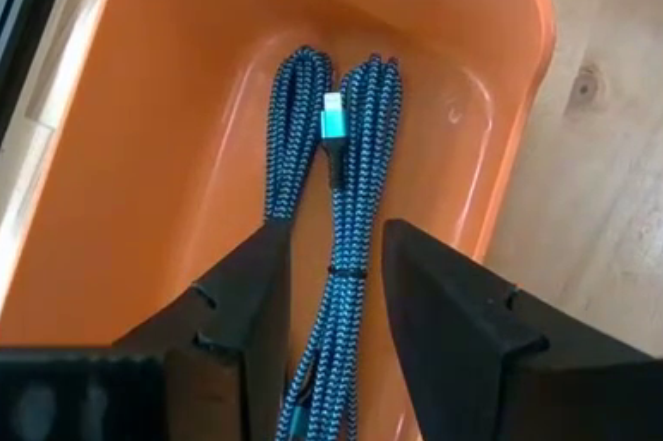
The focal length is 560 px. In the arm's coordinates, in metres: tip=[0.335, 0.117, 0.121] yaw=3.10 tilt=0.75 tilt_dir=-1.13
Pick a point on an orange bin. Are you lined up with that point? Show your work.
Orange bin: at (157, 103)
Going straight down, the gripper lands at: (430, 276)
Error right in the picture: about -0.094 m
Error up in the picture: about 0.067 m
Picture right, in the arm's axes = (cos(yaw), sin(yaw)) = (cos(3.10), sin(3.10)) = (-0.999, 0.042)
Picture up, in the arm's axes = (-sin(yaw), cos(yaw)) = (-0.042, -0.999)
Move = error right * picture right + error up * picture up = -0.094 * (-0.999, 0.042) + 0.067 * (-0.042, -0.999) = (0.091, -0.071) m
New position = tip + move = (0.335, 0.117) + (0.091, -0.071) = (0.426, 0.046) m
Length of the move = sqrt(0.091^2 + (-0.071)^2) = 0.115 m
Lined up (within 0.02 m)? 0.115 >= 0.02, so no
